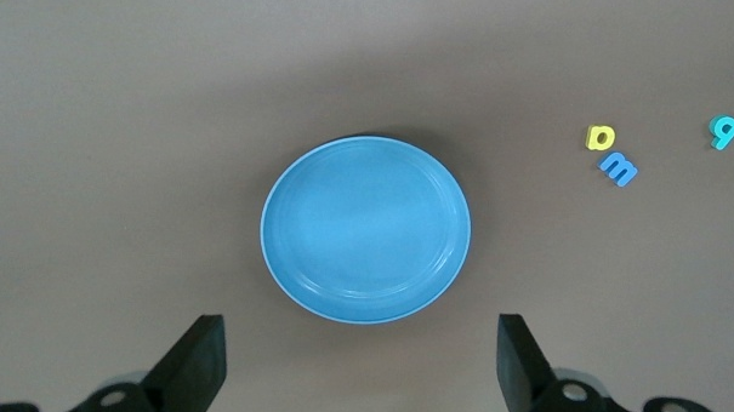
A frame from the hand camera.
How far in front of the tool tip does the blue plate at (365, 218) sit along the tool axis, ignoring sideways offset? 11.6in
